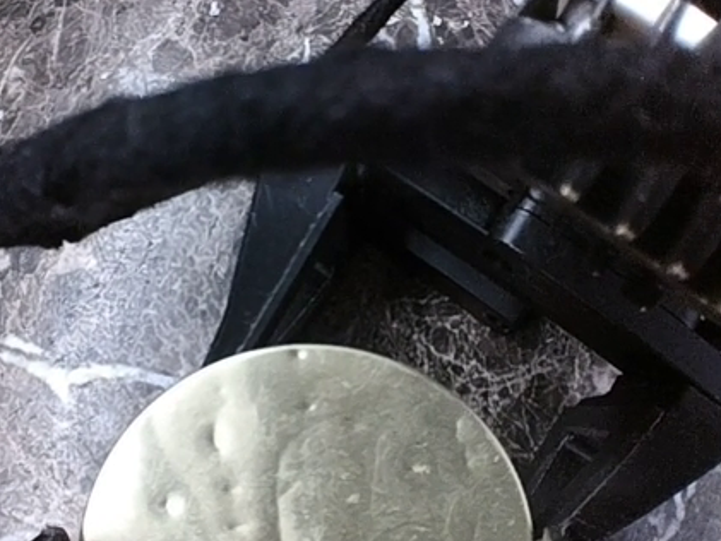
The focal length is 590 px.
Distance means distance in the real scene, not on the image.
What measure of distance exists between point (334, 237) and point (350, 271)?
31 mm

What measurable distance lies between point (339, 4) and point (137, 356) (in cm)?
15.4

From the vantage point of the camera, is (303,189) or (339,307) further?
(339,307)

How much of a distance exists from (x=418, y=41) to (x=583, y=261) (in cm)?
13.5

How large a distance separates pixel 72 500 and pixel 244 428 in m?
0.092

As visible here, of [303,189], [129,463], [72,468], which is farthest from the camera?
[72,468]

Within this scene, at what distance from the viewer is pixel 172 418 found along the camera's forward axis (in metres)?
0.099

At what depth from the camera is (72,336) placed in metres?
0.167

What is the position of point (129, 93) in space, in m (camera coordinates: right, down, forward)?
(-0.084, -0.066, 0.198)

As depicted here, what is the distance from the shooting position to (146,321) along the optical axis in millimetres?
171

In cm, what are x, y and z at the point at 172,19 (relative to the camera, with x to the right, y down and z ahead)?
(-7.3, -10.0, 21.0)

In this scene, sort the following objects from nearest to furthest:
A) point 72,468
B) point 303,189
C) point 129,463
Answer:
point 129,463
point 303,189
point 72,468

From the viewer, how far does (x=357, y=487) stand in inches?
3.83

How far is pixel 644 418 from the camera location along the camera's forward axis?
0.114 metres

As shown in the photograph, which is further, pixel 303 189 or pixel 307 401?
pixel 303 189

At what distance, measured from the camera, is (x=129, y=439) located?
9.6 centimetres

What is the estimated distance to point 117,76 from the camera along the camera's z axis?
0.200 meters

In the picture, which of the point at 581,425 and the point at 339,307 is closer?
the point at 581,425

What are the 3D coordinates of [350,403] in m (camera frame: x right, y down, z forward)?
(-0.002, 0.024, 0.103)

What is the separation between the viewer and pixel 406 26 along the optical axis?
21.7 centimetres

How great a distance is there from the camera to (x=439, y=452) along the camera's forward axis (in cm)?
10.1
